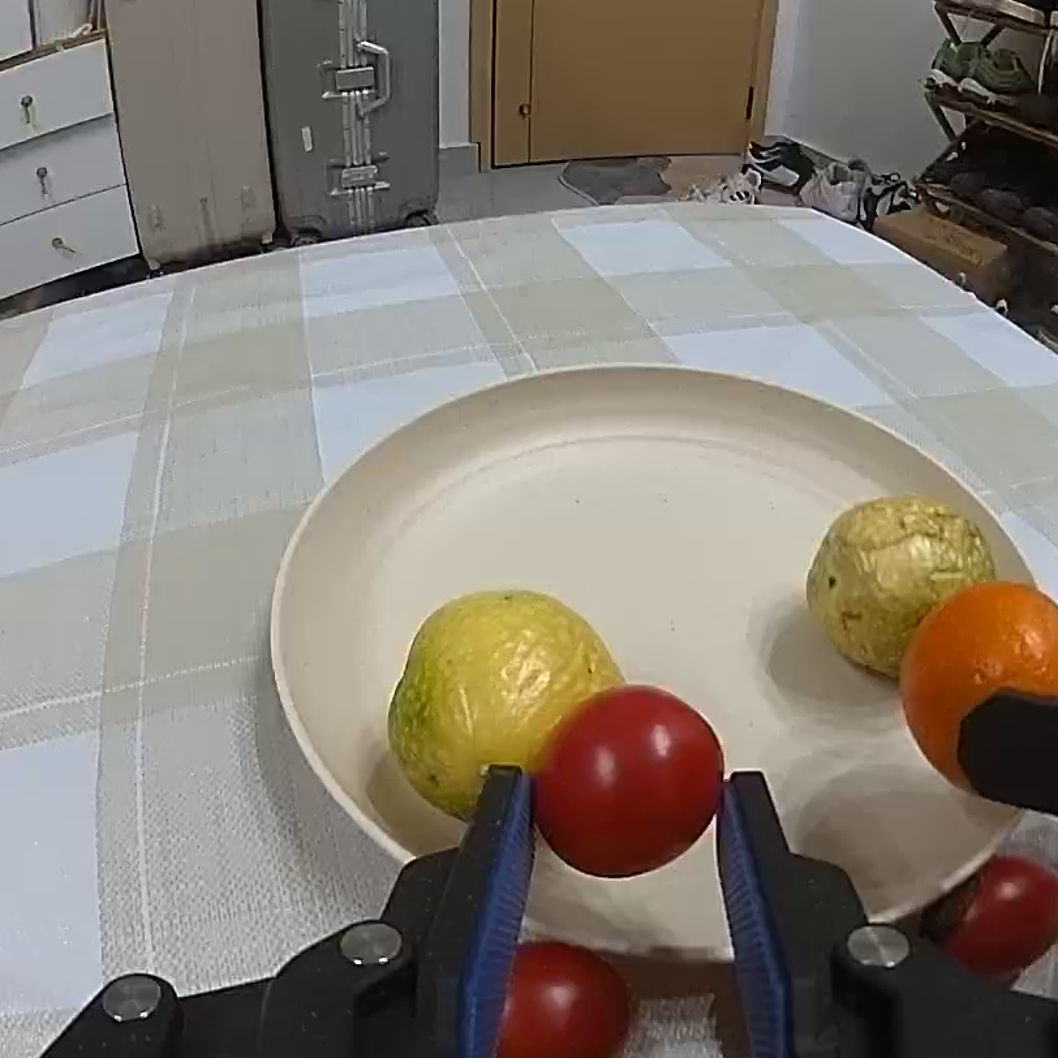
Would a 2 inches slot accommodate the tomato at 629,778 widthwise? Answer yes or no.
yes

